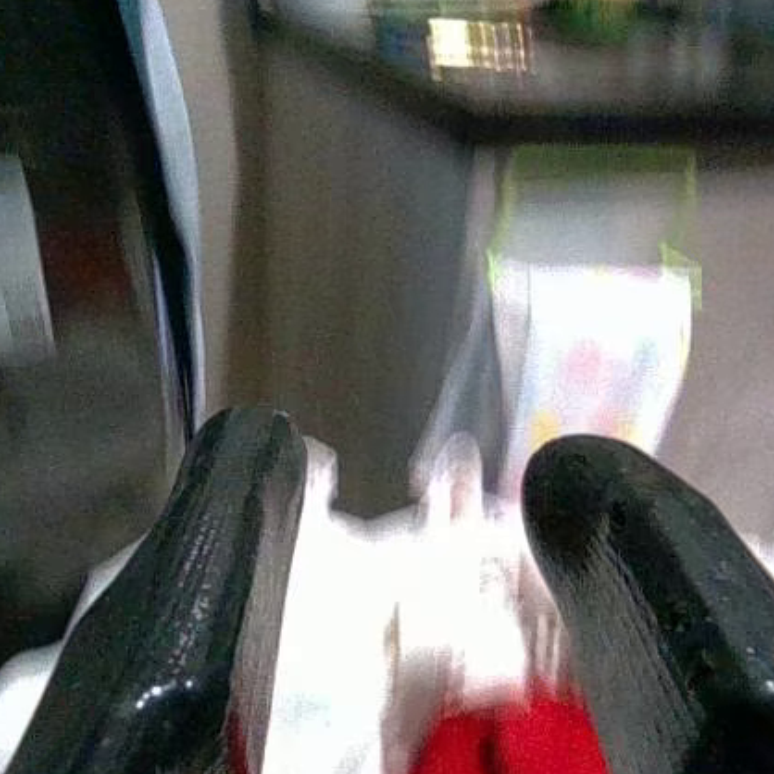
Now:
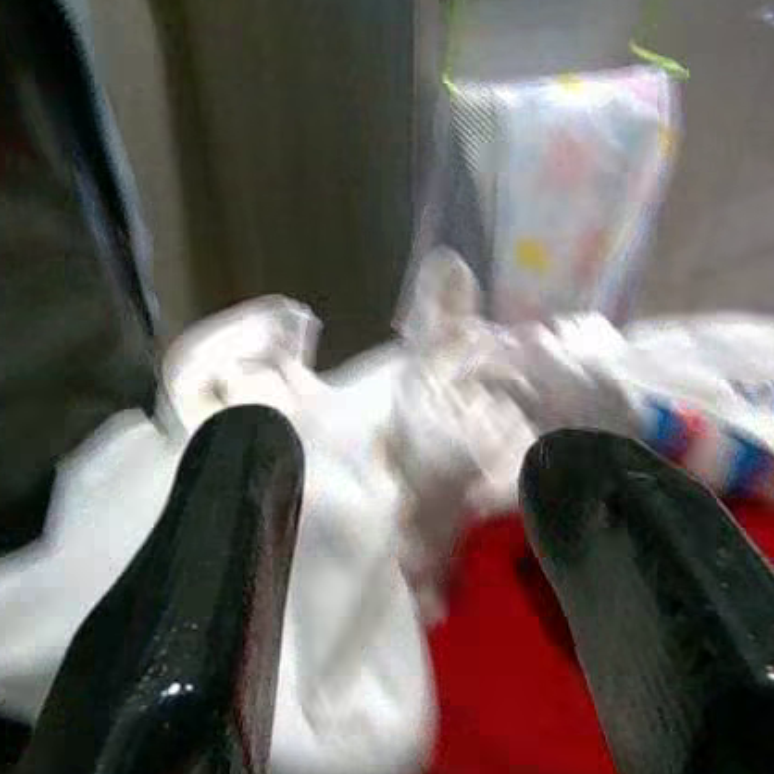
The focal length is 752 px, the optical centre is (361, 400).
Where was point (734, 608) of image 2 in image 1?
on the gripper
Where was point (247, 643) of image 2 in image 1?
on the gripper
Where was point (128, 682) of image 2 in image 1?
on the gripper
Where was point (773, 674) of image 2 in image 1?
on the gripper
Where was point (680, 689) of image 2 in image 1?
on the gripper
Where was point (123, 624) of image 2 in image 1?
on the gripper
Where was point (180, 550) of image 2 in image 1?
on the gripper
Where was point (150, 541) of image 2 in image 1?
on the gripper
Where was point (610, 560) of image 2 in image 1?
on the gripper
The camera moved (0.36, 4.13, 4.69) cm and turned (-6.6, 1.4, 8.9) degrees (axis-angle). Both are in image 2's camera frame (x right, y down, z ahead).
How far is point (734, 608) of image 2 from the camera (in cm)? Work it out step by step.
Match in image 1: it moves with the camera, so can't triangulate
Depth ≈ 6.2 cm
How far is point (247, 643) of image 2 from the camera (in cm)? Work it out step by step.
Match in image 1: it moves with the camera, so can't triangulate
Depth ≈ 6.4 cm
